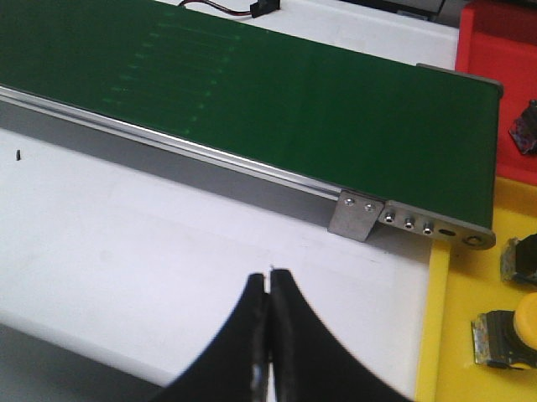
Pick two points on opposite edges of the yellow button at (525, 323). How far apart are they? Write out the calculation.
True size ≈ 3.0 cm
Edges: (525, 296), (525, 344)
Size in the image = 344 - 296 = 48 px
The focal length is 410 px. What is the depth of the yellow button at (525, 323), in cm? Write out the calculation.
Distance = focal length * true size / size in the image = 410 * 3.0 / 48 = 25.6 cm
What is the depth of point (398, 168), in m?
0.321
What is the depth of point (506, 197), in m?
0.376
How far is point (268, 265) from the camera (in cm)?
35.1
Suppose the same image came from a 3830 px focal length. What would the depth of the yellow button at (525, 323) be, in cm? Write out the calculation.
Distance = focal length * true size / size in the image = 3830 * 3.0 / 48 = 239.4 cm
